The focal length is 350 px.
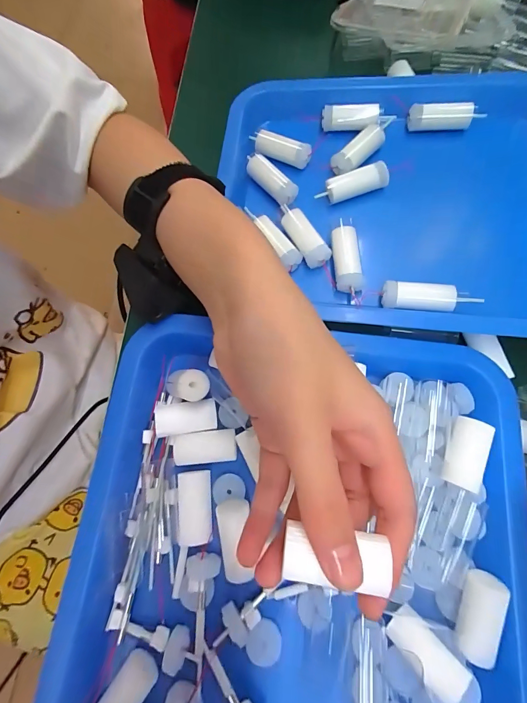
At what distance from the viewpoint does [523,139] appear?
27.7cm

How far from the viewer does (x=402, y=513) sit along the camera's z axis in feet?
0.508

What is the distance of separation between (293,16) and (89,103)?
12.54 inches

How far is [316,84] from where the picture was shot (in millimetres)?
279

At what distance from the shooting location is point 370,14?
28.4cm

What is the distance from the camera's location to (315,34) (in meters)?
0.365

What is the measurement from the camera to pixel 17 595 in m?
0.377

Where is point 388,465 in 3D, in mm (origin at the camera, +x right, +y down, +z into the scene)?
(54, 46, 155)

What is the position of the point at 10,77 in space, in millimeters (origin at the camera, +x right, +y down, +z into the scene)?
(-151, -166, 188)

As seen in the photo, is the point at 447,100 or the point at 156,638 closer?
the point at 156,638

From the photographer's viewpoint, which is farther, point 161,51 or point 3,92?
point 161,51

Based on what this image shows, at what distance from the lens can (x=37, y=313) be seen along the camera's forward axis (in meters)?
0.344

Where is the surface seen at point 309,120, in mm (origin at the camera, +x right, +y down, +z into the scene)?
(44, -218, 295)

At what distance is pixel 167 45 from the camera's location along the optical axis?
88.3 centimetres

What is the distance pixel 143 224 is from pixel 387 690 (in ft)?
1.015

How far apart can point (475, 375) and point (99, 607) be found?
0.280m

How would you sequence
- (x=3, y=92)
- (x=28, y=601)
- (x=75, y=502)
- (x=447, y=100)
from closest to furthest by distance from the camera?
(x=3, y=92) < (x=447, y=100) < (x=28, y=601) < (x=75, y=502)

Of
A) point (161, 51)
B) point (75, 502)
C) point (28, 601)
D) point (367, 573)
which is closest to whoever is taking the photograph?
point (367, 573)

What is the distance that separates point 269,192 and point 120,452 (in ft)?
0.753

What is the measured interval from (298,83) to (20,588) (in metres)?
0.553

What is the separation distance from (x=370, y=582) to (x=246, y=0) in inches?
22.90

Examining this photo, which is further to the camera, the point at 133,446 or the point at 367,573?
the point at 133,446

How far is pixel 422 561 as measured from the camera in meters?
0.235
